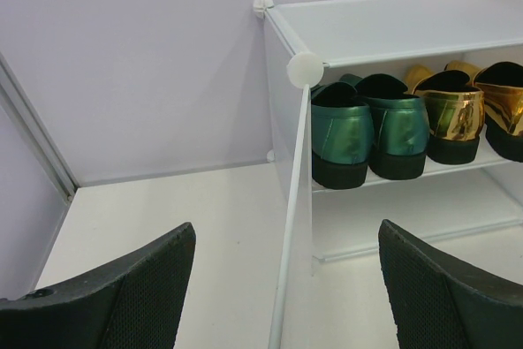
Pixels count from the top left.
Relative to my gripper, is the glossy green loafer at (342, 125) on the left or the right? The answer is right.
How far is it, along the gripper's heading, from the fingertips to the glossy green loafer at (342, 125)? 23.8 cm from the fingertips.
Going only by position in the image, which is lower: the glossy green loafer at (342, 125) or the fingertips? The fingertips are lower in the image.
